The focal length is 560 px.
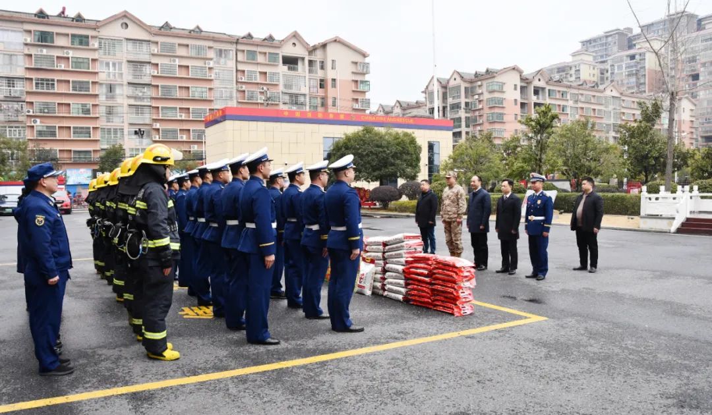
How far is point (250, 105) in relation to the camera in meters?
77.1

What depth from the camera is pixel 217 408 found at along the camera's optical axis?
4277 millimetres

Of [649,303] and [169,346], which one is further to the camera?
[649,303]

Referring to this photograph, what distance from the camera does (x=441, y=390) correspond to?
462 centimetres

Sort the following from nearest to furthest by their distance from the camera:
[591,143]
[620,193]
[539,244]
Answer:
[539,244], [620,193], [591,143]

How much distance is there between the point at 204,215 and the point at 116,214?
1.60 meters

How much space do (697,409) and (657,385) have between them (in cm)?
51

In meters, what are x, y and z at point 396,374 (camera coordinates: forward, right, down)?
(5.05, 0.37, 1.51)

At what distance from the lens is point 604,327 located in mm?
6773

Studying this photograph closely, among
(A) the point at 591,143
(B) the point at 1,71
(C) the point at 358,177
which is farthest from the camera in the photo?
(B) the point at 1,71

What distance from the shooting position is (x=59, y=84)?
67.6m

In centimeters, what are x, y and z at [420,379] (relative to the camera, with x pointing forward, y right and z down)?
(490, 57, 151)

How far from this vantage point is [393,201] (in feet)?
138

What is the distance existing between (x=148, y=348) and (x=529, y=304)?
17.4 feet

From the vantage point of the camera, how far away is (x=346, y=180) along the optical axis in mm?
6754

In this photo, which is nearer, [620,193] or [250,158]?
[250,158]

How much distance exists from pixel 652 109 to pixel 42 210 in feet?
158

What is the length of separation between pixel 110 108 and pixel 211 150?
2403 centimetres

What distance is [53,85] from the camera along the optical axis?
6719 cm

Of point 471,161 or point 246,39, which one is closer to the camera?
point 471,161

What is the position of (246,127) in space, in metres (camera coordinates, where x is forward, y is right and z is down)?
(52.16, -10.26, -7.49)

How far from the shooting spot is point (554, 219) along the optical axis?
26422 mm

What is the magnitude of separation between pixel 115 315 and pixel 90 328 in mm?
661
